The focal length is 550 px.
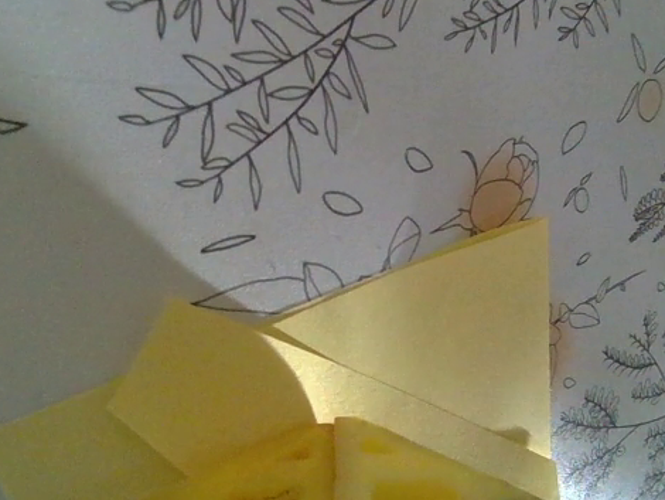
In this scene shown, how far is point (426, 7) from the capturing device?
0.09m

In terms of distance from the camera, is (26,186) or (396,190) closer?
(26,186)

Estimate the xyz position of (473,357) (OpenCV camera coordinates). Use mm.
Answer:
(27, 21, 107)

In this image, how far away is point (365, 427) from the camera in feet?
0.29

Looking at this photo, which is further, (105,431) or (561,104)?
(561,104)

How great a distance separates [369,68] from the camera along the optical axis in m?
0.08

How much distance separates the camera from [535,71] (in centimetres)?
10.0

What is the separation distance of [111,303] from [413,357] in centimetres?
5.3

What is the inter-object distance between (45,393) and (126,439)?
0.042 ft

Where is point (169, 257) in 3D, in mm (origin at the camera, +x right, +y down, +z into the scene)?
(-22, 1, 73)

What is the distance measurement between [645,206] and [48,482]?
5.15 inches

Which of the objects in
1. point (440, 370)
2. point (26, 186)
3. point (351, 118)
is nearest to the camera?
point (26, 186)

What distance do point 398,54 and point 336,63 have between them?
0.01 m

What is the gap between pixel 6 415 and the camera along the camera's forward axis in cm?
6.7

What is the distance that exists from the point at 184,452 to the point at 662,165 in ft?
0.40

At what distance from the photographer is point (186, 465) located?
0.261ft

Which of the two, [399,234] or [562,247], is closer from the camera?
[399,234]

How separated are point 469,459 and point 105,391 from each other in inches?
2.95

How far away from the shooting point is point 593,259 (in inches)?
4.82

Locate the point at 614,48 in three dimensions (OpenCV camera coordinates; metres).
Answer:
(0.057, -0.040, 0.110)

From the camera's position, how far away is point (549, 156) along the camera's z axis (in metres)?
0.11

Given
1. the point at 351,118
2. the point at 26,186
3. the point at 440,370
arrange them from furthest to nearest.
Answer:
the point at 440,370, the point at 351,118, the point at 26,186

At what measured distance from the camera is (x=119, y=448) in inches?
2.93
